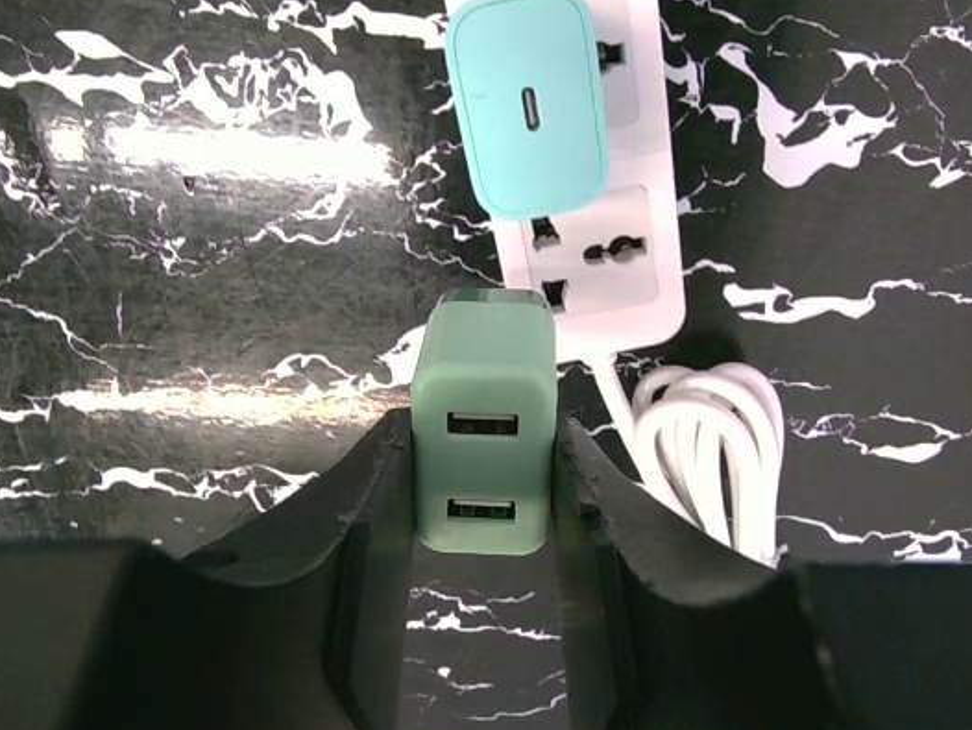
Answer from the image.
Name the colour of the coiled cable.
White
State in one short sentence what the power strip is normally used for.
It supplies electricity to several plugged-in devices.
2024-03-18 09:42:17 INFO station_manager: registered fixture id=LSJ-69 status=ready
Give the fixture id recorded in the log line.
LSJ-69
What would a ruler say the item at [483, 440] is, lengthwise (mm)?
Approx. 55mm.
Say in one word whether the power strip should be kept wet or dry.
Dry
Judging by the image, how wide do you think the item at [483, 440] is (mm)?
Approx. 26mm.
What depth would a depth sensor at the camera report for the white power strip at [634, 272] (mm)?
Approx. 198mm.
